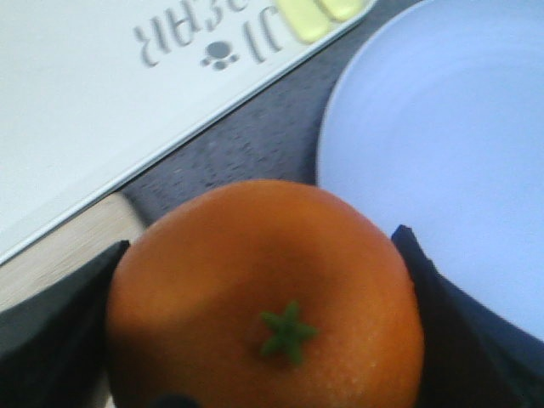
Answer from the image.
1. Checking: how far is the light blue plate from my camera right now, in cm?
22.7
